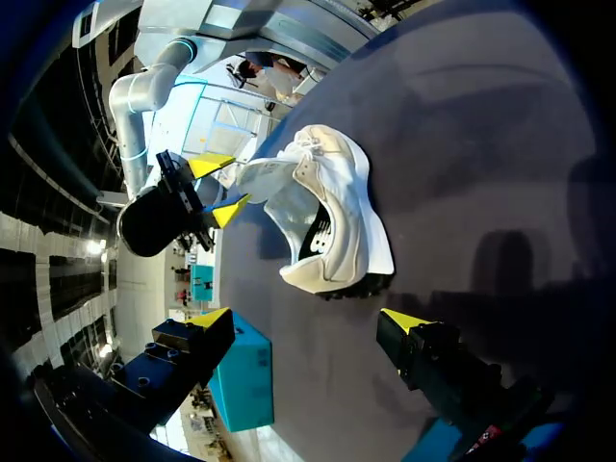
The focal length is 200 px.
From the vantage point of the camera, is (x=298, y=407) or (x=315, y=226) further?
(x=298, y=407)

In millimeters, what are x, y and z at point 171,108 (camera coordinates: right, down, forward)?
(-1426, -1362, 1495)

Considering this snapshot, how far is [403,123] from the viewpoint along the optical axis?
0.722 ft

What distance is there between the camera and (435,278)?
6.91 inches

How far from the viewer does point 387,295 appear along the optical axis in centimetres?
22.3

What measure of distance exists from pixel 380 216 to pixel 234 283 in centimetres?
67.6

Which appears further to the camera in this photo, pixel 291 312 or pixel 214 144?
pixel 214 144

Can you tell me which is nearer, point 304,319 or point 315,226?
point 315,226

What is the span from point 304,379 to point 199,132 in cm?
418.0

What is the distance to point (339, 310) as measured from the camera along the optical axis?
28.5 cm

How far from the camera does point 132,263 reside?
16.061ft

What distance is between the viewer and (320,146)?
0.256m

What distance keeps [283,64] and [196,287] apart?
251.4 centimetres

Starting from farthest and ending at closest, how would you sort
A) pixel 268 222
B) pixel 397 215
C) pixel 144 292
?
pixel 144 292
pixel 268 222
pixel 397 215

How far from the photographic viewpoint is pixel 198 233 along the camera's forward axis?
223 millimetres

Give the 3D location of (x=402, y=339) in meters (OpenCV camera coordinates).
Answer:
(0.043, 0.046, 0.075)

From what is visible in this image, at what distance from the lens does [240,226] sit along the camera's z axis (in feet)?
2.556

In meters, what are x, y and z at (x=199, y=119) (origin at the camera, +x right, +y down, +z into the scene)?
(-1.934, -2.123, 2.909)

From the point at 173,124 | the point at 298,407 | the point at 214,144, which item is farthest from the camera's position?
the point at 214,144

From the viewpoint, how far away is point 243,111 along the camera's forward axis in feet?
9.649

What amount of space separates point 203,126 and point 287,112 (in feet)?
5.742

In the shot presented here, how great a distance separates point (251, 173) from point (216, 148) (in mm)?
4434

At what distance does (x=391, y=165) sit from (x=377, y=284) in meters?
0.154
